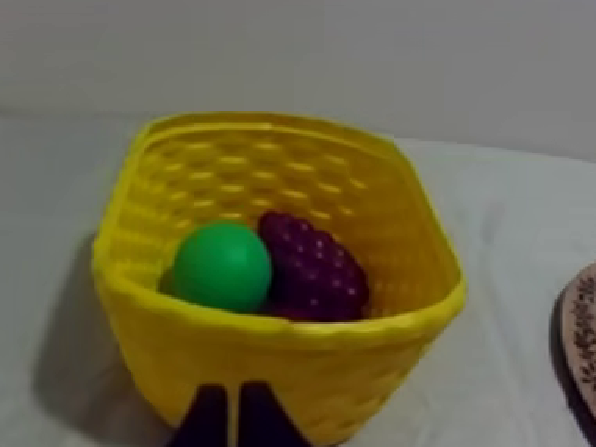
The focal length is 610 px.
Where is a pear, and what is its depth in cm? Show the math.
Location: (219, 263)
Endpoints: (176, 255), (271, 274)
Apparent size = √((271 - 176)² + (274 - 255)²) = 97 px
Physical size ≈ 5.9 cm
Depth = focal length · physical size / apparent size = 610 · 5.9 / 97 = 37.1 cm
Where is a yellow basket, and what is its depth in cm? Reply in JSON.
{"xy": [319, 371], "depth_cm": 25.6}
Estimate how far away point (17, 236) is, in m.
0.483
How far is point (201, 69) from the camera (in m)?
0.638
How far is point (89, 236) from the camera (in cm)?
48.3
